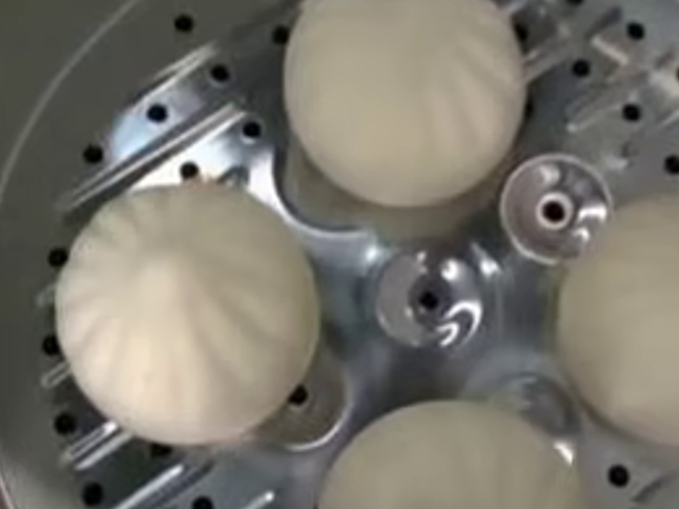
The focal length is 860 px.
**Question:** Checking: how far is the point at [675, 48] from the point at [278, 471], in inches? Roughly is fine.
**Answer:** Approximately 8in

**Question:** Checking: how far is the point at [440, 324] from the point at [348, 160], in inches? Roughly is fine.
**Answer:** Approximately 2in

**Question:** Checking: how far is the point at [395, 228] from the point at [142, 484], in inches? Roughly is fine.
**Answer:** Approximately 4in

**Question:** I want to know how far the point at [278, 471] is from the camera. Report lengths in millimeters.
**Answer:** Approximately 261mm

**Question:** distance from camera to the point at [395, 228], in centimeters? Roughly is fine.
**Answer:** Approximately 28cm

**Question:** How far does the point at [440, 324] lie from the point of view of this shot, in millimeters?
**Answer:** Approximately 272mm

